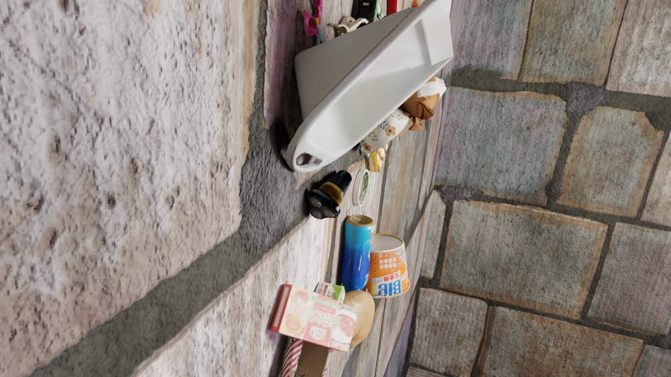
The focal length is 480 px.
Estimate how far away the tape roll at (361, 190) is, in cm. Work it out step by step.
Edges: (365, 168), (356, 206)
Actual span across the line of sight ≈ 8.7 cm
Span in the image = sqrt((365 - 356)^2 + (206 - 168)^2) = 39 px
Depth = focal length * actual span / span in the image = 480 * 8.7 / 39 = 107.1 cm
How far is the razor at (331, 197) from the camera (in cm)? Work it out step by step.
Edges: (334, 172), (334, 218)
Actual span across the line of sight ≈ 8.0 cm
Span in the image = 218 - 172 = 46 px
Depth = focal length * actual span / span in the image = 480 * 8.0 / 46 = 83.5 cm
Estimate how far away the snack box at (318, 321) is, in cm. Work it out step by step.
Edges: (276, 306), (354, 328)
Actual span across the line of sight ≈ 13.1 cm
Span in the image = sqrt((354 - 276)^2 + (328 - 306)^2) = 81 px
Depth = focal length * actual span / span in the image = 480 * 13.1 / 81 = 77.6 cm
